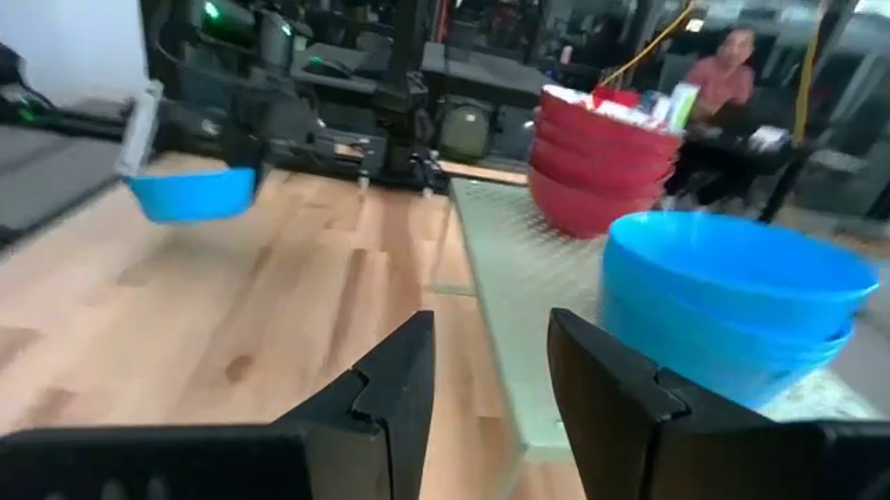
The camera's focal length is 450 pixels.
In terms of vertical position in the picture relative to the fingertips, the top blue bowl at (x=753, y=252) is further up.
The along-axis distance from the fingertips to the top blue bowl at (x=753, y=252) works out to 15.0 cm.
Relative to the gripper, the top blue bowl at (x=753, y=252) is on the right.
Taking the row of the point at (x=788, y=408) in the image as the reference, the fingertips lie above it.
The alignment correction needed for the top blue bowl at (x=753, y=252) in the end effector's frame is 16.4 cm to the right and 3.6 cm down.
